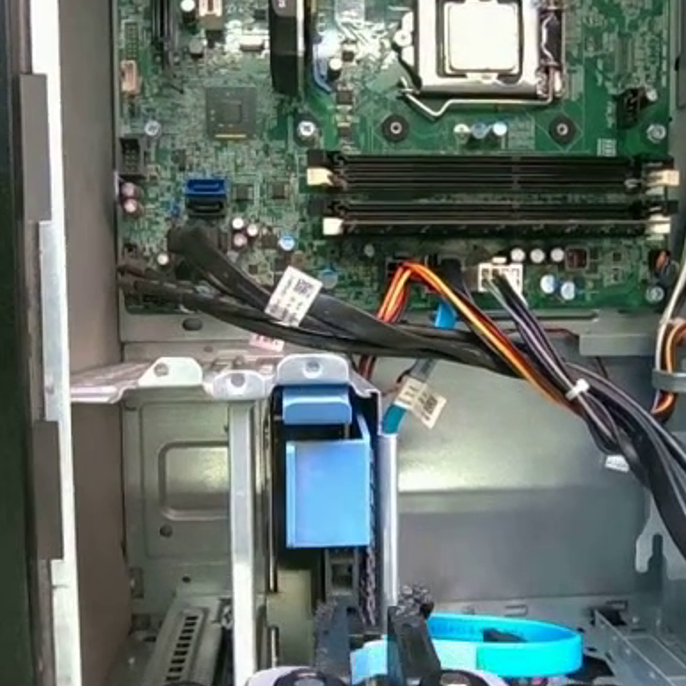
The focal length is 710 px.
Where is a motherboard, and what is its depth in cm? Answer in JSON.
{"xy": [356, 100], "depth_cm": 30.6}
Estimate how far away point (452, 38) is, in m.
0.303
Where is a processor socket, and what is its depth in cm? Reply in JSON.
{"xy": [471, 39], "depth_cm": 30.4}
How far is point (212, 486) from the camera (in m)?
0.326
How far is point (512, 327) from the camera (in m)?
0.272
